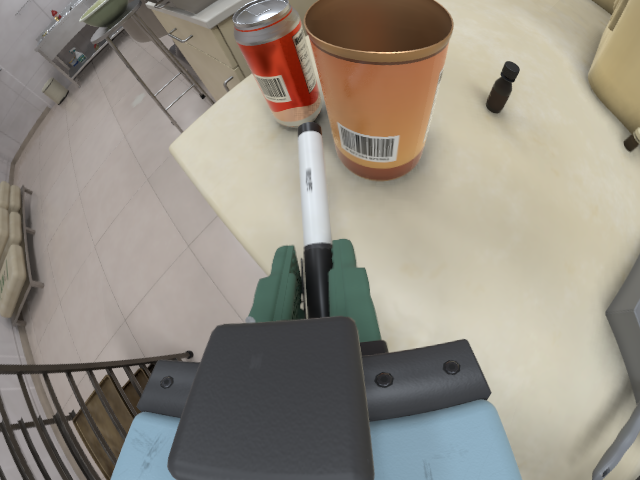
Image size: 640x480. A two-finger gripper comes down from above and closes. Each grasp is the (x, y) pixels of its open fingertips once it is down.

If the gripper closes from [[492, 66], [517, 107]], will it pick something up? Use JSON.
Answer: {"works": true}

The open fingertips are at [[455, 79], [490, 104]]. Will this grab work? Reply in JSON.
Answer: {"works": false, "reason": "misses"}

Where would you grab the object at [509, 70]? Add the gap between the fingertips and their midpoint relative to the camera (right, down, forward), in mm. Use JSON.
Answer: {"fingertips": [[486, 76], [519, 95]], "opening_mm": 43, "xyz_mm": [202, -170, 229]}

